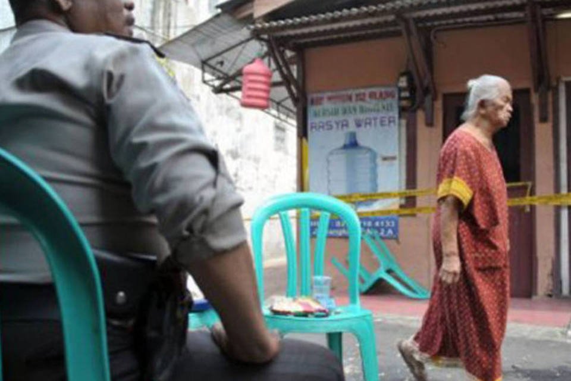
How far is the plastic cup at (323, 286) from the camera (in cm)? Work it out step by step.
Edge pixels: (321, 275), (321, 297)
Actual size ~ 10.0 cm
Apparent size = 297 - 275 = 22 px
Focal length ~ 680 px
Depth = focal length * actual size / apparent size = 680 * 10.0 / 22 = 309.1 cm
